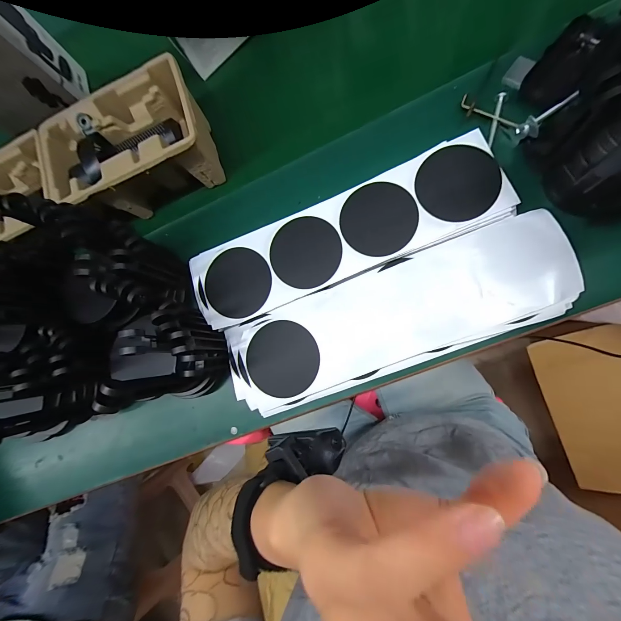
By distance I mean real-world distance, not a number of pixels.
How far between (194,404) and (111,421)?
0.159 meters

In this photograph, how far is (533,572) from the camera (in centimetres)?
17.2

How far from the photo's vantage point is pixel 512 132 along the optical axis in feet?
1.231

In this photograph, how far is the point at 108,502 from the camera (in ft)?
2.245

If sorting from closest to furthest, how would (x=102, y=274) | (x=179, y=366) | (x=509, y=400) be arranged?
1. (x=102, y=274)
2. (x=179, y=366)
3. (x=509, y=400)

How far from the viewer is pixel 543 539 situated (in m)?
0.182

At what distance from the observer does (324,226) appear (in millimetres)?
385

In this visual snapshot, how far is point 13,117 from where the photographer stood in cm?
48.7

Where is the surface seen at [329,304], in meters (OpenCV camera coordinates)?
(0.024, -0.008, 0.379)

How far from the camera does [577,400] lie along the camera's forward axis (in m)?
0.643

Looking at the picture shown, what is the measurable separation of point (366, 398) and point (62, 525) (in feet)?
2.334

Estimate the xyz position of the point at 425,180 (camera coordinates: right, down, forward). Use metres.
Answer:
(0.143, -0.161, 0.365)

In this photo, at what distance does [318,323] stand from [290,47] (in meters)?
0.558

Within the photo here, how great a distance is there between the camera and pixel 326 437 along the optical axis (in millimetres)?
226

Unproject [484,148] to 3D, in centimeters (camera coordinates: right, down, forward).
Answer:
(20.8, -19.4, 35.3)

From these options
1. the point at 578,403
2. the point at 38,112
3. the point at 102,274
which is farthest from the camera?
the point at 578,403

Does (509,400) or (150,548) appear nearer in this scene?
(150,548)

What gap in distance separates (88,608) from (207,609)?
0.644 meters

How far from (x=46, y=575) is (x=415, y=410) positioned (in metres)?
0.824

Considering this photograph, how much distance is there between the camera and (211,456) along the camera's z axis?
115.4 centimetres

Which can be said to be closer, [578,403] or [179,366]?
[179,366]

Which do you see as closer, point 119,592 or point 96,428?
point 96,428

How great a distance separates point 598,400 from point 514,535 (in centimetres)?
64.5
